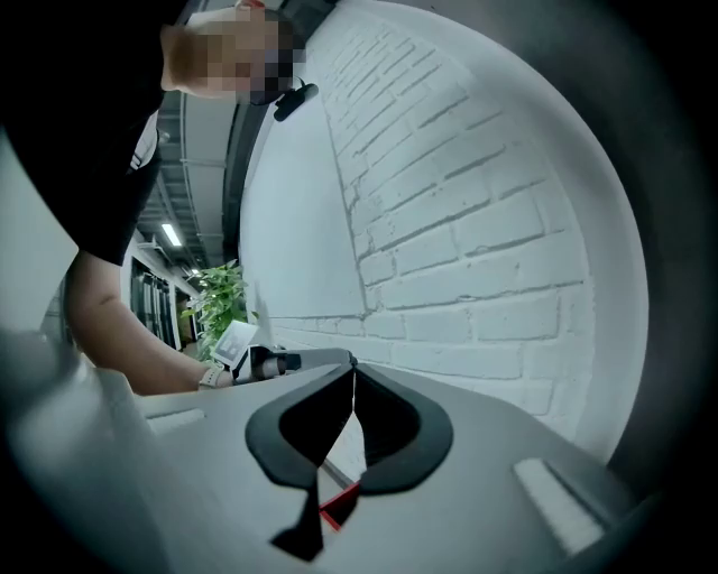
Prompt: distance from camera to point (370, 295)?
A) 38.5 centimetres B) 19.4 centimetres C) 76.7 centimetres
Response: A

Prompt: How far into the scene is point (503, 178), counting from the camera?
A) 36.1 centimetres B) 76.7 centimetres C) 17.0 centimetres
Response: C

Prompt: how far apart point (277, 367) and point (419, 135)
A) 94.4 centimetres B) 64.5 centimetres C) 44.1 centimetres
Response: C

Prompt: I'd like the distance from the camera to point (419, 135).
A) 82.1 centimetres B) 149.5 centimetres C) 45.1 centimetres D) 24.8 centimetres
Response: D

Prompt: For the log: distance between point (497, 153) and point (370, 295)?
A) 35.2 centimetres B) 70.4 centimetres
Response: A

